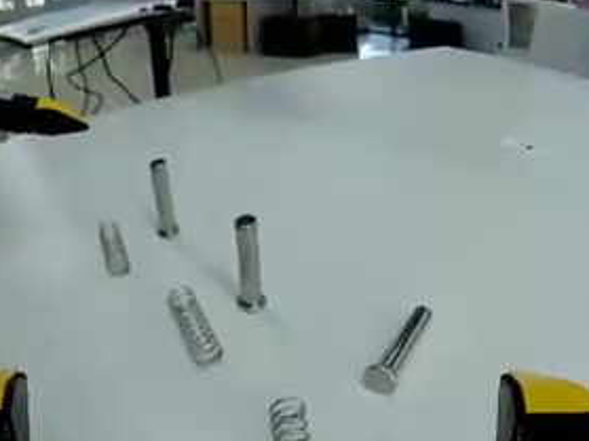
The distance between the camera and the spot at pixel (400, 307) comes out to 10.3 inches.
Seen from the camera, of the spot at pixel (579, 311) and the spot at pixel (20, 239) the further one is the spot at pixel (20, 239).
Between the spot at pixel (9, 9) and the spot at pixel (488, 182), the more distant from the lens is the spot at pixel (9, 9).
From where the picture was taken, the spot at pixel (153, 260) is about 11.9 inches away.
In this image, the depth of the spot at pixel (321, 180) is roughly 16.4 inches.
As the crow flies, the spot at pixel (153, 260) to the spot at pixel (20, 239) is 5.0 inches.
